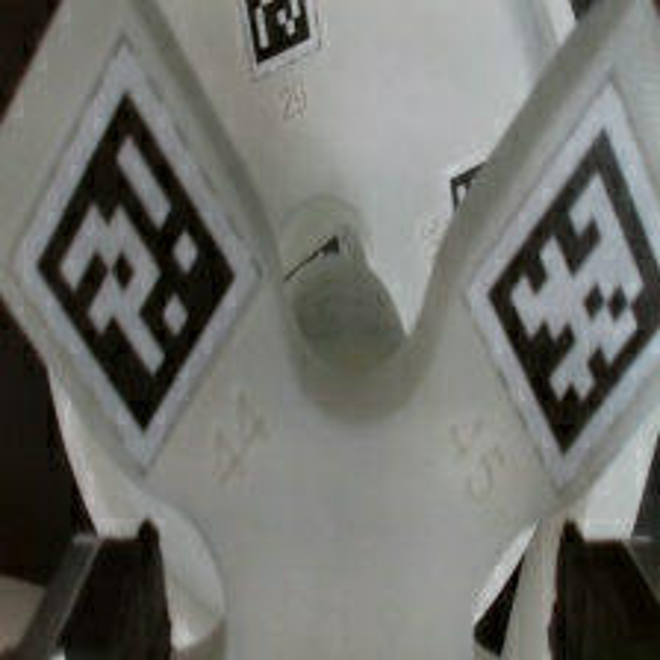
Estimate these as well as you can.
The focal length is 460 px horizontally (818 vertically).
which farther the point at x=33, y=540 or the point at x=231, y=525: The point at x=33, y=540
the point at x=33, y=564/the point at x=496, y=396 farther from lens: The point at x=33, y=564
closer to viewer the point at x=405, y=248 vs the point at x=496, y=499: The point at x=496, y=499
